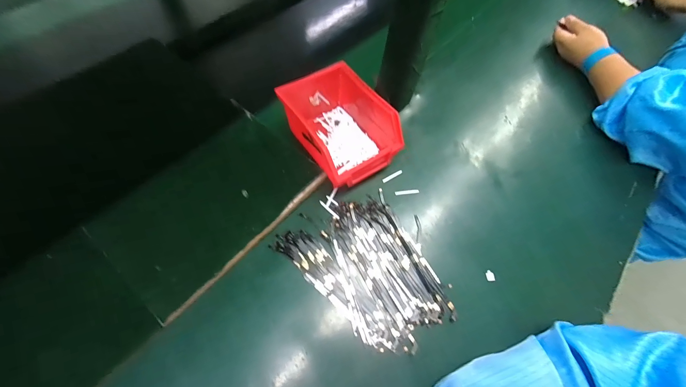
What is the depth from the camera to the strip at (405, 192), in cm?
38.6
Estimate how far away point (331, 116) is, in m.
0.349
